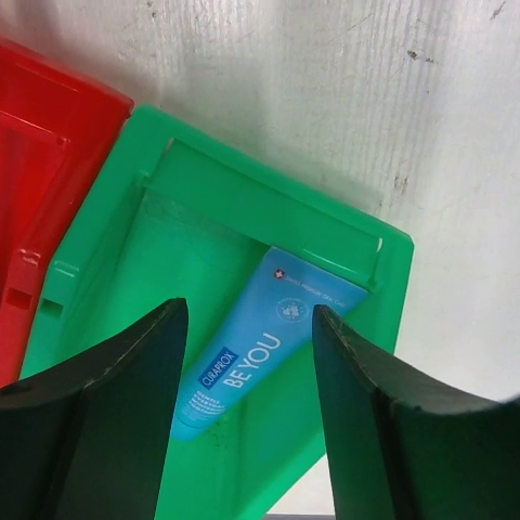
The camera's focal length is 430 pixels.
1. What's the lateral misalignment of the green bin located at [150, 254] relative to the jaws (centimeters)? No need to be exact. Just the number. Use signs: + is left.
5
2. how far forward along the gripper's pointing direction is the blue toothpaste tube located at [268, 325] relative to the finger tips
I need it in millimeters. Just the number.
13
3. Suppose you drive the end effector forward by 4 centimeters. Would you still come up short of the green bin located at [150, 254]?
Yep
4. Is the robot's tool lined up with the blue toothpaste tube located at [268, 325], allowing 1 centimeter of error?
Nope
